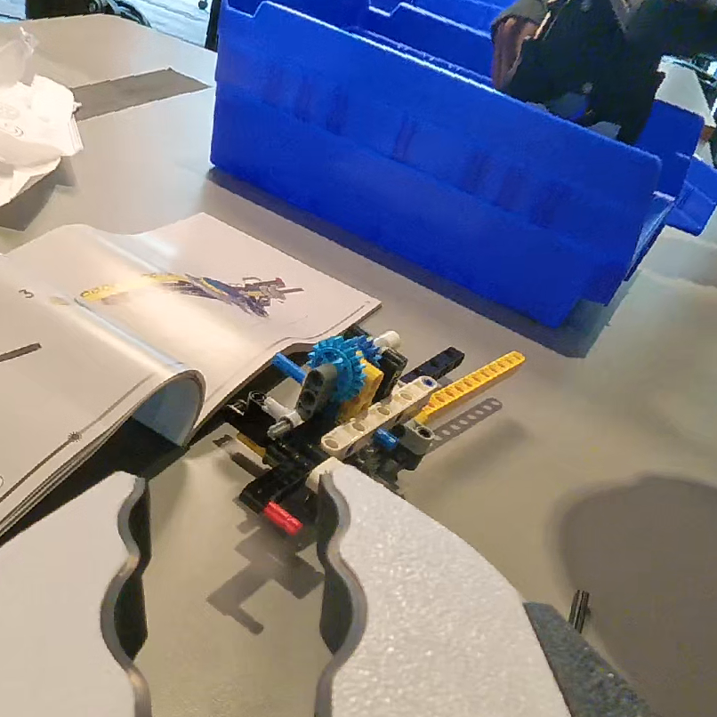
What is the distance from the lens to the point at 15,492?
189 millimetres

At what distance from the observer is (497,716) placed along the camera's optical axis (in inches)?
2.91

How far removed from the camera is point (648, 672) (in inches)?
9.71

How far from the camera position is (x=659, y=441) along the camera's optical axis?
15.69 inches

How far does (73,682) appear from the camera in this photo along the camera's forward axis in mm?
71

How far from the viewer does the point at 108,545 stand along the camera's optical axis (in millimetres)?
97

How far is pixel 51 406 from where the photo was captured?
21.4 cm

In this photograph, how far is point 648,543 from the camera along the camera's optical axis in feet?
1.036

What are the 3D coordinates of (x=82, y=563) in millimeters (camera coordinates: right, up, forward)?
(-39, -29, 92)

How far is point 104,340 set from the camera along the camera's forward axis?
241mm
